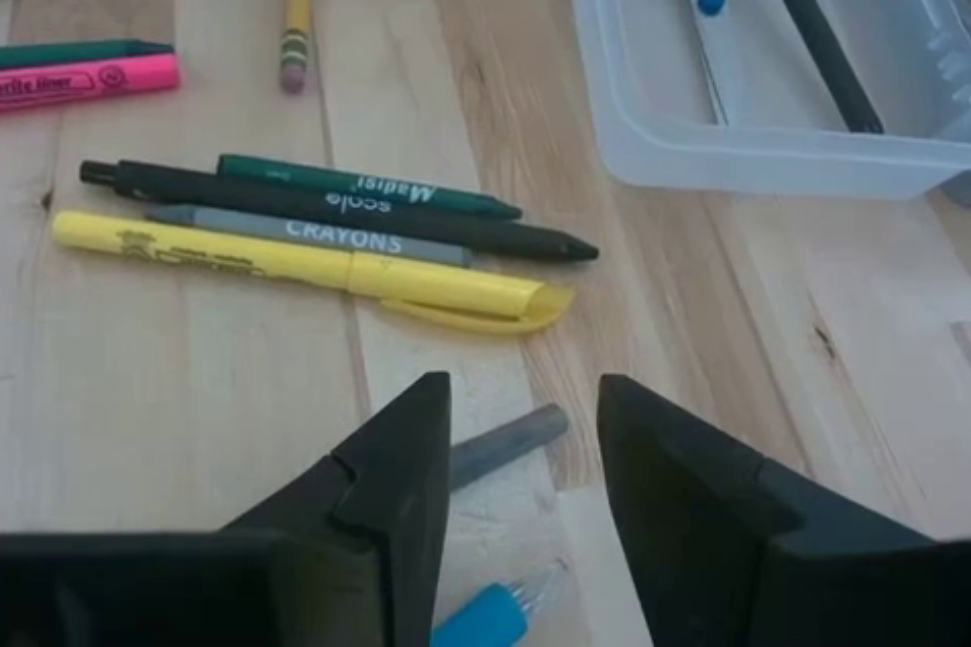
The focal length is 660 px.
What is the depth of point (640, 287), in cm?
20.4
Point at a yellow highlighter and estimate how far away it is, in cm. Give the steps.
Pixel: (483, 302)
Opposite edges: (54, 231), (558, 315)
Size in the image = √((558 − 54)² + (315 − 231)²) = 511 px
Actual size ≈ 13.2 cm
Depth = focal length × actual size ÷ size in the image = 660 × 13.2 ÷ 511 = 17.0 cm
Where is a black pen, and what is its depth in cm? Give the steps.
Pixel: (139, 180)
Opposite edges: (79, 170), (596, 251)
Size in the image = √((596 − 79)² + (251 − 170)²) = 523 px
Actual size ≈ 14.4 cm
Depth = focal length × actual size ÷ size in the image = 660 × 14.4 ÷ 523 = 18.2 cm
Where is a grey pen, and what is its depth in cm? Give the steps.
Pixel: (273, 228)
Opposite edges: (147, 210), (472, 256)
Size in the image = √((472 − 147)² + (256 − 210)²) = 328 px
Actual size ≈ 8.8 cm
Depth = focal length × actual size ÷ size in the image = 660 × 8.8 ÷ 328 = 17.7 cm
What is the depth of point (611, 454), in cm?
9.8
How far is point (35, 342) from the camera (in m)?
0.160
